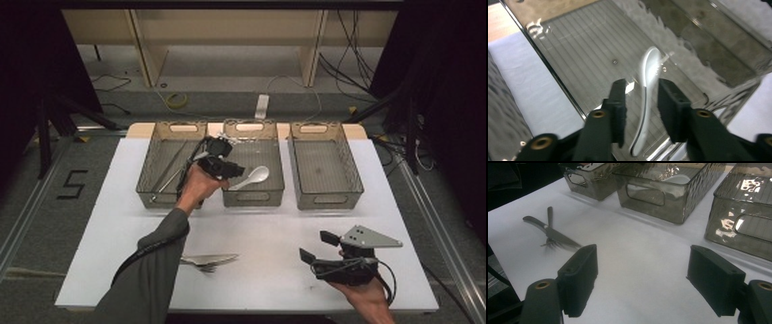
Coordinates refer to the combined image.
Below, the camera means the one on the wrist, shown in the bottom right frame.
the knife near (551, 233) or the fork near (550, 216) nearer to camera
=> the knife
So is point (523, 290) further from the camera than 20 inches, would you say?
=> no
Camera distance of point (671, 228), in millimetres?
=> 261 millimetres
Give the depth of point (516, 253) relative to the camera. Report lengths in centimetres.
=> 28 centimetres
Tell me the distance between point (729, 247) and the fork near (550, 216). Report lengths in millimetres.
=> 377 millimetres
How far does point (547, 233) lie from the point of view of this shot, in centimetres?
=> 31 centimetres
